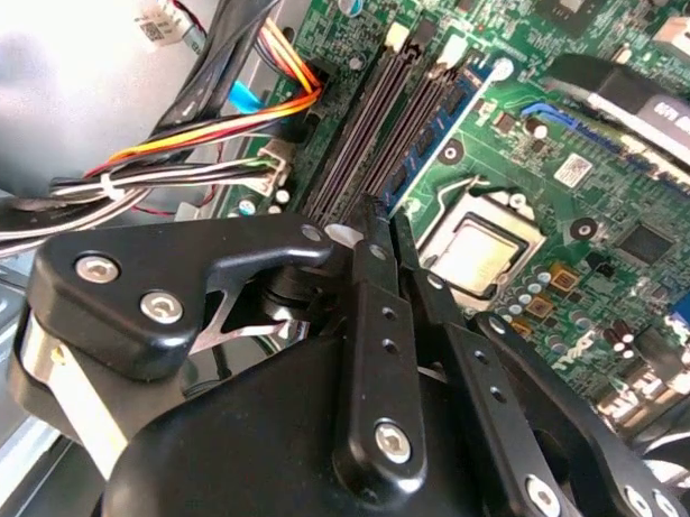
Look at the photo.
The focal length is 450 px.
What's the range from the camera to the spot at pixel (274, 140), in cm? 18.4 cm.
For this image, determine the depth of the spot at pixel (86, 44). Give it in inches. 8.1 in.
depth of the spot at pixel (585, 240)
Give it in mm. 211 mm.
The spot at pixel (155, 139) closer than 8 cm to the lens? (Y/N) N.
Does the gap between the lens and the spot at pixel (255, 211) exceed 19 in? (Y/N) N.
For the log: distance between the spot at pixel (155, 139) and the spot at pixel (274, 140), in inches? 1.9 in.
